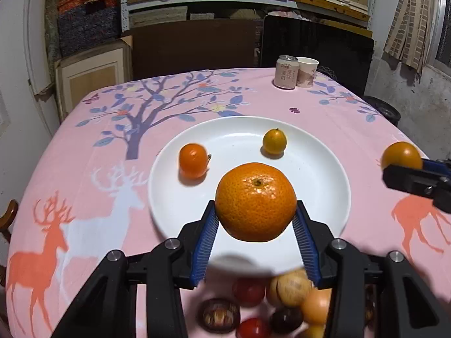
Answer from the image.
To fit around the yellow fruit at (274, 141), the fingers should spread 37 mm.
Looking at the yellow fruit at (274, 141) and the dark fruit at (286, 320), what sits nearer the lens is the dark fruit.
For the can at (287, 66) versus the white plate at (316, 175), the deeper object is the can.
